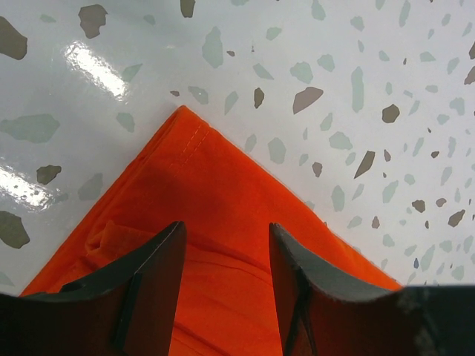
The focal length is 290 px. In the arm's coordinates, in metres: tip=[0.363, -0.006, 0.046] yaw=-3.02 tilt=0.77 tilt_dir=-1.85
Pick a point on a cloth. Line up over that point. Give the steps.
Cloth: pixel (190, 177)
Where the gripper would land: (209, 212)
Offset right in the image ≈ -0.012 m
Offset up in the image ≈ 0.023 m
Image right, in the arm's axes = (cos(yaw), sin(yaw)) = (cos(-3.02), sin(-3.02)) = (-0.993, -0.121)
Image up, in the arm's axes = (-sin(yaw), cos(yaw)) = (0.121, -0.993)
Move = offset right × image right + offset up × image up = -0.012 × (-0.993, -0.121) + 0.023 × (0.121, -0.993) = (0.015, -0.021) m
New position = tip + move = (0.363, -0.006) + (0.015, -0.021) = (0.378, -0.027) m
Distance to move = √(0.015² + (-0.021)²) = 0.026 m
Lined up to begin with (within 0.02 m)? 0.026 ≥ 0.02, so no
